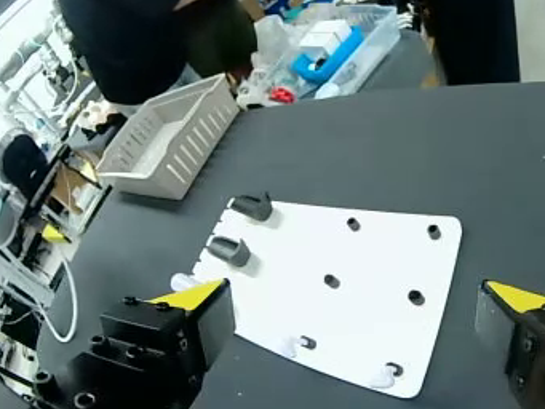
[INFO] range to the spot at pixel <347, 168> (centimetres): 38.3
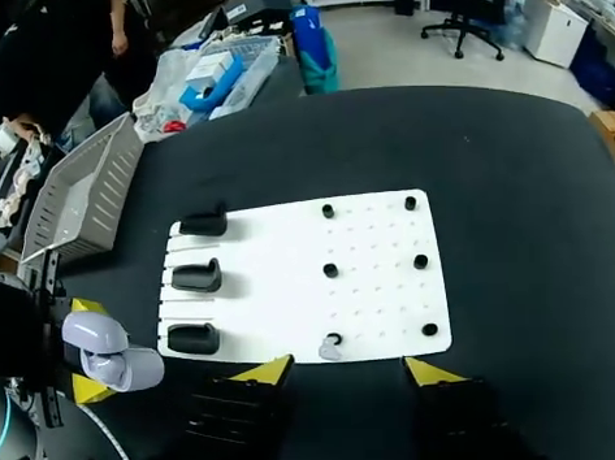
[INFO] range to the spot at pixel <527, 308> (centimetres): 19.0
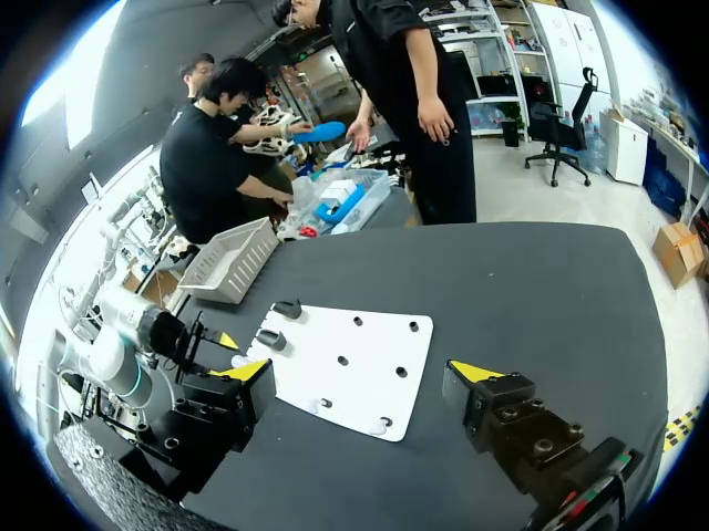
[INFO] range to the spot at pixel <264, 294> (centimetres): 48.2
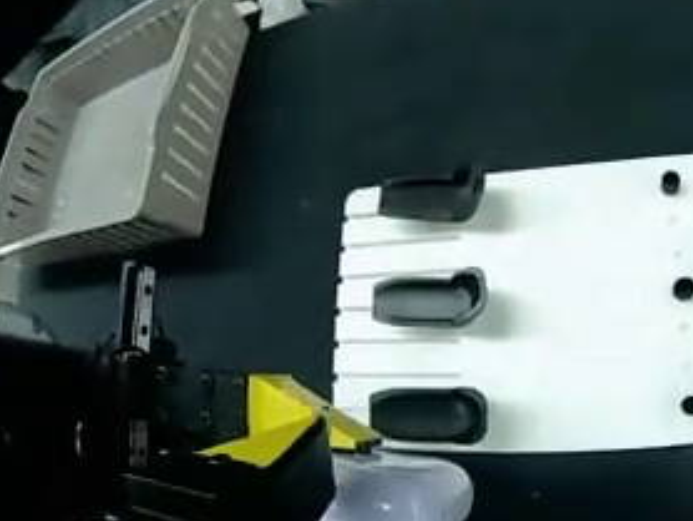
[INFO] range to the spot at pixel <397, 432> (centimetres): 25.4
